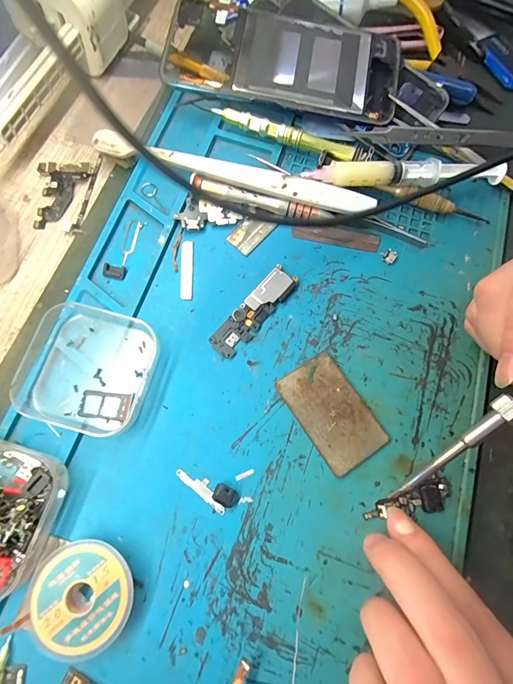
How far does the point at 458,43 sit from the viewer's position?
0.260m

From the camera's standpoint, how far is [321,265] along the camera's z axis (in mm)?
213

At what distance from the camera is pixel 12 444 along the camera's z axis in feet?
0.561

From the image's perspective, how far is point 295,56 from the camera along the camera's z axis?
233 millimetres

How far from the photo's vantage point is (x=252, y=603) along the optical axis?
163 millimetres

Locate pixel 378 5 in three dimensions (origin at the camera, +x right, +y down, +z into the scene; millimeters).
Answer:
(95, -262, 260)

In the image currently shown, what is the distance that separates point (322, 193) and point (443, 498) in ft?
0.614

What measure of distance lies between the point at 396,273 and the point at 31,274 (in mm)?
229

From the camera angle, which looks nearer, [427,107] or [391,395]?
[391,395]

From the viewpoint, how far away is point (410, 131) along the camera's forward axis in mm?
209

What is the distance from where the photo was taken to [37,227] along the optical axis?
217mm

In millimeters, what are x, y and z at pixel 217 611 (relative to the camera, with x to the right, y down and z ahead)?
(-19, 130, 161)

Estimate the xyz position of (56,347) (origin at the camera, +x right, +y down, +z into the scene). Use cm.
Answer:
(-11.3, 0.3, 18.9)

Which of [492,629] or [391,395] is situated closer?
[492,629]

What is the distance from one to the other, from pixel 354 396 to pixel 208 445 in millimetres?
86

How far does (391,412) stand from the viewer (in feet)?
0.623

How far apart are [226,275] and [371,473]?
142mm

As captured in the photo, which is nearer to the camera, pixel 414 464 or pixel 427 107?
pixel 414 464

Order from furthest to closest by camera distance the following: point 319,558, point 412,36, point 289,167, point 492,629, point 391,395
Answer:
point 412,36, point 289,167, point 391,395, point 319,558, point 492,629

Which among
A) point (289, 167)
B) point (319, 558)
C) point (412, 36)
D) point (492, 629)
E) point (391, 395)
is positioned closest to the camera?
point (492, 629)

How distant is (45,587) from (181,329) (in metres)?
0.137

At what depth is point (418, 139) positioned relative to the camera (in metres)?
0.213

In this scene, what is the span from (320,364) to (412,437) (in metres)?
0.065
